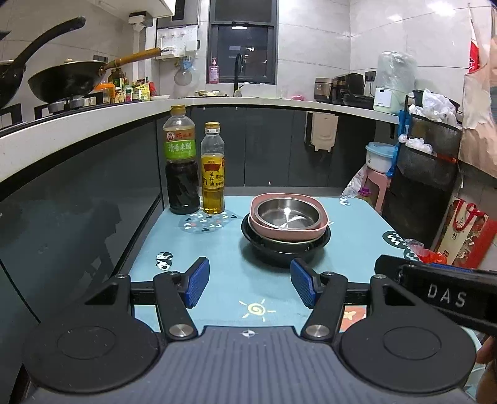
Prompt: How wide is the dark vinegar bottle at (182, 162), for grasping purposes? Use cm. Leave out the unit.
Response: 6.7

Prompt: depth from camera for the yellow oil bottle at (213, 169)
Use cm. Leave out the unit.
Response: 48.7

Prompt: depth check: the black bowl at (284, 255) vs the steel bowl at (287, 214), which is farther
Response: steel bowl

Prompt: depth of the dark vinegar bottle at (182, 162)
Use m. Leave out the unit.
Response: 0.475

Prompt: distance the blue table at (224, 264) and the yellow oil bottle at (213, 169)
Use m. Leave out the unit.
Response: 0.208

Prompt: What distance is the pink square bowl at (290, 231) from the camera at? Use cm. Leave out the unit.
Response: 34.3

